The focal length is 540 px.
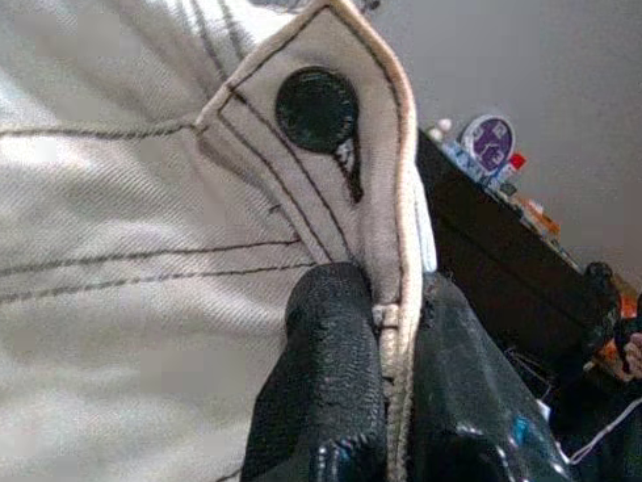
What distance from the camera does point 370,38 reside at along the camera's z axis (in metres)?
0.08

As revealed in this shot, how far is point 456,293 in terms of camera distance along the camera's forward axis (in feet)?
0.25

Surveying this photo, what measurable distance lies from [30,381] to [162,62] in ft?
0.22

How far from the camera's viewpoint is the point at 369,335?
0.07m

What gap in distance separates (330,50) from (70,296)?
6.8 cm

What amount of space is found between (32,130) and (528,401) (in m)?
0.10

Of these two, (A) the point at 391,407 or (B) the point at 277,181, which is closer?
(A) the point at 391,407

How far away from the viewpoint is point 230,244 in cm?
10.6

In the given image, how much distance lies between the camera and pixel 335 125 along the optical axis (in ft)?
0.29

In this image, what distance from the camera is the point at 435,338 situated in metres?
0.07

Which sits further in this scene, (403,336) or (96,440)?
(96,440)

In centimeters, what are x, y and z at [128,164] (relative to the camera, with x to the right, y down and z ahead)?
(-3.8, -1.5, 10.6)

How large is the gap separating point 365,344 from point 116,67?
75 millimetres

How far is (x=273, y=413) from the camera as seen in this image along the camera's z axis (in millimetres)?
62

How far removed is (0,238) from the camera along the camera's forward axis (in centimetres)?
10.3

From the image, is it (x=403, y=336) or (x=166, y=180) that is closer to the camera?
(x=403, y=336)

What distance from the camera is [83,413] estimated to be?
0.10 meters

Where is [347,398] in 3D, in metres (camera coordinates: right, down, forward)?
(0.003, 0.018, 0.061)

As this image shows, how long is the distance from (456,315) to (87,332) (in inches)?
2.86

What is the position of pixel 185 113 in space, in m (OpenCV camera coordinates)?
(-0.027, -0.025, 0.106)

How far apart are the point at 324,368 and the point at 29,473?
0.07m
